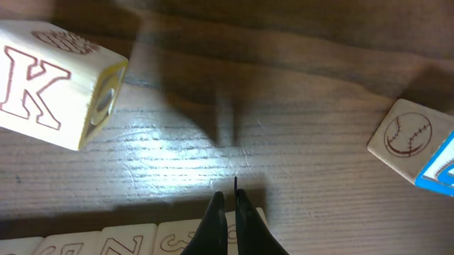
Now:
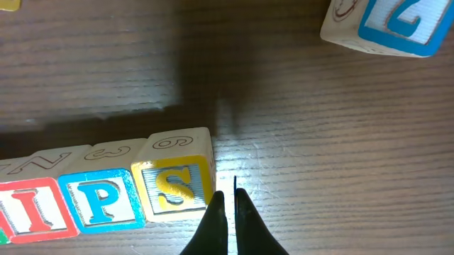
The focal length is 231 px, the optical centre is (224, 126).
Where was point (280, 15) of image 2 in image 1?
[338, 131]
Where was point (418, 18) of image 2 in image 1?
out of view
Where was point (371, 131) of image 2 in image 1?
[392, 213]
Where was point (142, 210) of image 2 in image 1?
out of view
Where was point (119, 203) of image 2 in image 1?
out of view
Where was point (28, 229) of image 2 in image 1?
out of view
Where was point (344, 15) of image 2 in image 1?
[398, 153]
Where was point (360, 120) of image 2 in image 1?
[385, 205]
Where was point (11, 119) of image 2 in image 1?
[83, 202]
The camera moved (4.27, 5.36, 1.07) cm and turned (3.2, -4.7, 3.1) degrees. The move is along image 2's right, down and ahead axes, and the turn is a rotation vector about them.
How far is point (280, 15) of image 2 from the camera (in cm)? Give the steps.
Same point in image 1: (338, 131)
Lens distortion: small
Corrected for the turn = (338, 131) rotated by (-3.2, 4.7, -3.1) degrees = (363, 137)
Parallax in y = 137 - 15 = 122 px
Pixels from centre = 137 - 126 = 11 px
Depth = (focal length · move down - pixels from centre · move ahead) / parallax = (231 · 5.36 - 11 · 1.07) / 122 = (1238.16 - 11.77) / 122 = 1226.39 / 122 = 10.1 cm
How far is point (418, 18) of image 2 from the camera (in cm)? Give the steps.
Same point in image 1: out of view, so can't triangulate
Depth ≈ 7.3 cm
